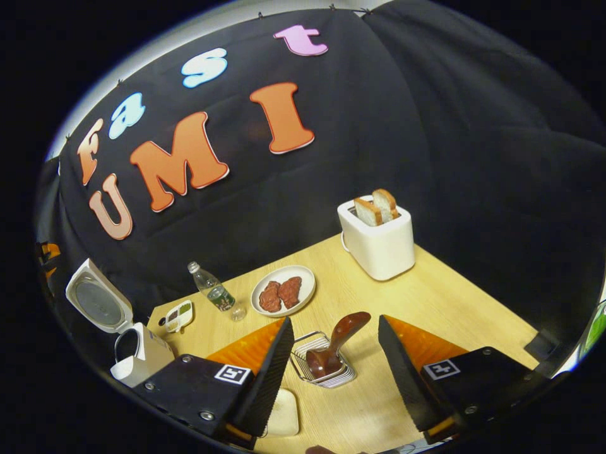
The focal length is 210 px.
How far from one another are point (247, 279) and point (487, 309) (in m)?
0.718

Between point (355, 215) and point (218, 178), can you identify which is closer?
point (355, 215)

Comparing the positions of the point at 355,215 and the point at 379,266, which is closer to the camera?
the point at 379,266

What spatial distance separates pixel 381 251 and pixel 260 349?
0.359 m

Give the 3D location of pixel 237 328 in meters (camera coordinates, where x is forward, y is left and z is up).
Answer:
(0.475, 0.192, -0.312)

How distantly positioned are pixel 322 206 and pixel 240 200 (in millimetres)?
309

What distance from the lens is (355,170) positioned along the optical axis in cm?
72.8

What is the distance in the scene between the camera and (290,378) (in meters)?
0.289

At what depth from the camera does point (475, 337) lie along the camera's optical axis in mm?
200

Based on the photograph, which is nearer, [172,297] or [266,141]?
[266,141]

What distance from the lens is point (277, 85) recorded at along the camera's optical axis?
55.1 cm

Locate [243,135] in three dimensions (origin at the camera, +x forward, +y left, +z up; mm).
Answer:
(616, 214, 357)

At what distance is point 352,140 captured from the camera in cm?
67.7

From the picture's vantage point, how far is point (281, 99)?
579mm

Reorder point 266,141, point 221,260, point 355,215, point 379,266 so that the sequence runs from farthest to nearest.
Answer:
1. point 221,260
2. point 266,141
3. point 355,215
4. point 379,266

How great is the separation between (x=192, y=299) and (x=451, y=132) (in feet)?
4.034

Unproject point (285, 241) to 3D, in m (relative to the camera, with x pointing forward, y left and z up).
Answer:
(0.799, 0.072, -0.063)

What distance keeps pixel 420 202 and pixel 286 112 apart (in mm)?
696

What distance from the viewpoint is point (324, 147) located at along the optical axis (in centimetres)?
67.8

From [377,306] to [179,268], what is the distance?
79.9 cm

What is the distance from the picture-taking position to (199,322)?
1.789ft

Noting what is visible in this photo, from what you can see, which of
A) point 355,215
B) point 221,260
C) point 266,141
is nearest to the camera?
point 355,215

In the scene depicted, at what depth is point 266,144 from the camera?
64.4 centimetres
